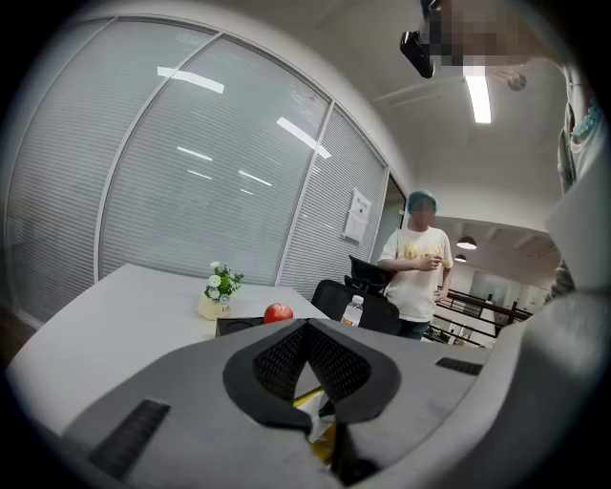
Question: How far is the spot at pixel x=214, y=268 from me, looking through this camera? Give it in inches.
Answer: 18.7 in

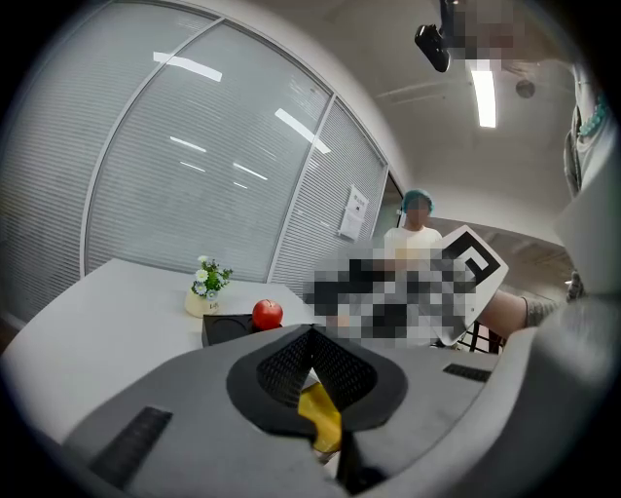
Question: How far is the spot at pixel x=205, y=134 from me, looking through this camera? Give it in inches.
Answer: 22.2 in

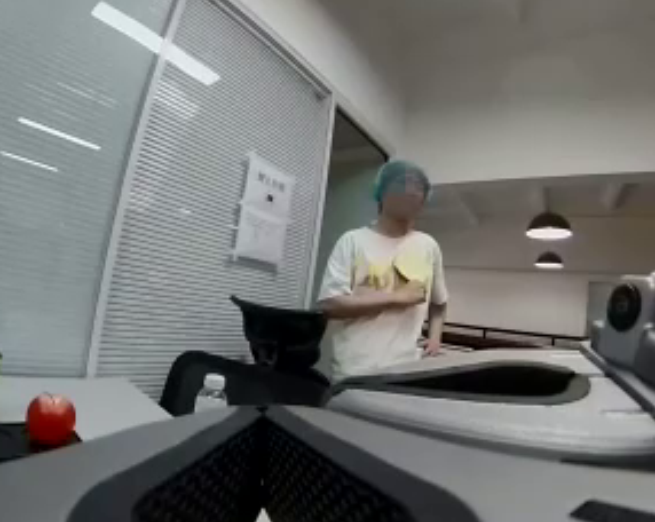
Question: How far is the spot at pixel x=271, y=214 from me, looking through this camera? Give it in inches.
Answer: 65.8 in

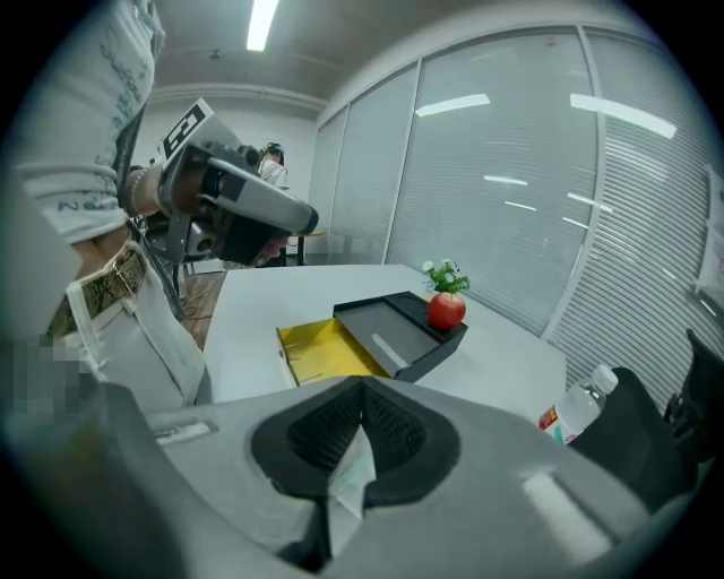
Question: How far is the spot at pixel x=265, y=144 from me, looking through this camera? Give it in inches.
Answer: 84.1 in

